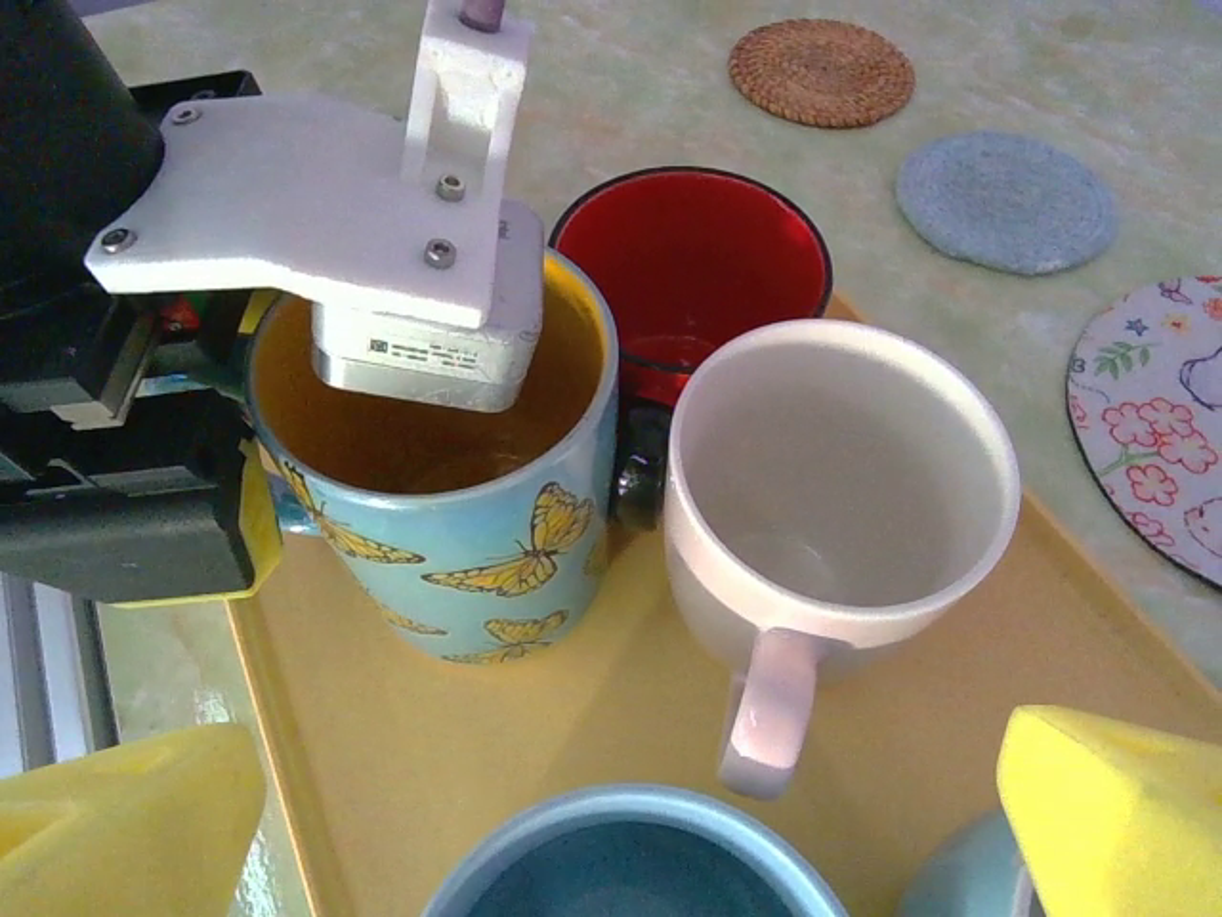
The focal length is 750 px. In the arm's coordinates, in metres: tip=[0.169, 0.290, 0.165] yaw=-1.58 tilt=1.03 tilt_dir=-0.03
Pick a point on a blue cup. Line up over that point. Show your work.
Blue cup: pixel (629, 870)
Going straight down, the gripper lands at: (625, 837)
Gap right in the picture ~ 0.001 m
Gap up in the picture ~ -0.005 m
Picture right, in the arm's axes = (cos(yaw), sin(yaw)) = (cos(-1.58), sin(-1.58)) = (-0.009, -1.000)
Picture up, in the arm's axes = (-sin(yaw), cos(yaw)) = (1.000, -0.009)
Move = gap right * picture right + gap up * picture up = 0.001 * (-0.009, -1.000) + (-0.005) * (1.000, -0.009) = (-0.005, -0.001) m
New position = tip + move = (0.169, 0.290) + (-0.005, -0.001) = (0.164, 0.289) m
Distance to move = sqrt((-0.005)**2 + (-0.001)**2) = 0.005 m
Lined up before the move (within 0.02 m)? 0.005 < 0.02, so yes
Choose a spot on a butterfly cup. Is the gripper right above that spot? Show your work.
Butterfly cup: pixel (478, 554)
Going straight down, the gripper lands at: (625, 837)
Gap right in the picture ~ -0.033 m
Gap up in the picture ~ 0.057 m
Picture right, in the arm's axes = (cos(yaw), sin(yaw)) = (cos(-1.58), sin(-1.58)) = (-0.009, -1.000)
Picture up, in the arm's axes = (-sin(yaw), cos(yaw)) = (1.000, -0.009)
Move = gap right * picture right + gap up * picture up = -0.033 * (-0.009, -1.000) + 0.057 * (1.000, -0.009) = (0.057, 0.032) m
New position = tip + move = (0.169, 0.290) + (0.057, 0.032) = (0.226, 0.322) m
Distance to move = sqrt(0.057**2 + 0.032**2) = 0.065 m
Lined up (within 0.02 m)? 0.065 >= 0.02, so no
